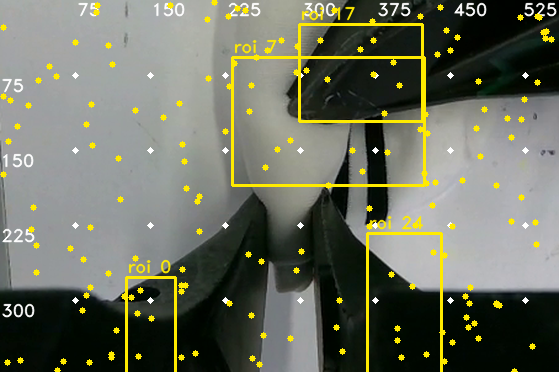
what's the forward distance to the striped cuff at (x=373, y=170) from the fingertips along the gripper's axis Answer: 14 mm.
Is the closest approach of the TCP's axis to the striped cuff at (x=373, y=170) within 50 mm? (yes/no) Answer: Yes.
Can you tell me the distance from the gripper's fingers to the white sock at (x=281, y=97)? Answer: 42 mm.
